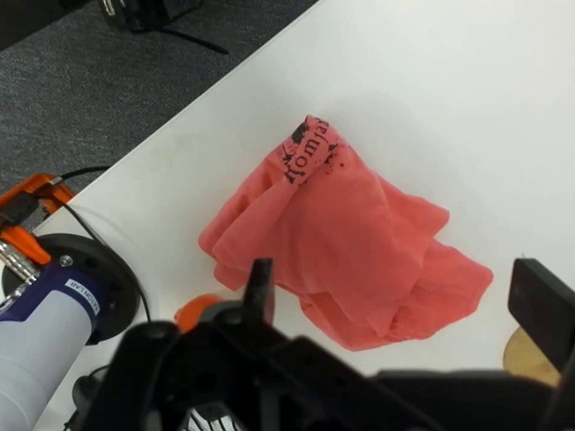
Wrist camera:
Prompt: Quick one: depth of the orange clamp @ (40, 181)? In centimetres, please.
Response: 53.0 centimetres

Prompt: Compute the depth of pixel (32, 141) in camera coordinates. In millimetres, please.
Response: 1272 millimetres

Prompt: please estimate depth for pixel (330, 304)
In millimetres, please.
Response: 520 millimetres

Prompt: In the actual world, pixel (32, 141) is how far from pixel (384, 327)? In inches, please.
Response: 46.3 inches

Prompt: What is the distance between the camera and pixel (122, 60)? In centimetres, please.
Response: 116.6 centimetres

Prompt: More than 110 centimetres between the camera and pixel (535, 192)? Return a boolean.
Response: False

